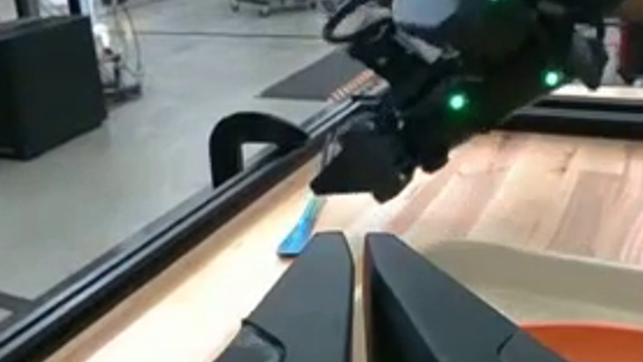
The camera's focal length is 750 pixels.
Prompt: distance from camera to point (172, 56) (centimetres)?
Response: around 485.5 centimetres

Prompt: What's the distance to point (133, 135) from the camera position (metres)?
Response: around 3.438 metres

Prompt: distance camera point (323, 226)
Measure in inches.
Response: around 22.8 inches

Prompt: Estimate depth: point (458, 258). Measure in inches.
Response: around 19.5 inches

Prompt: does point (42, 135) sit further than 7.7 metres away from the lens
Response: nope

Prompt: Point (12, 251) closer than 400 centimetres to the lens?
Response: yep

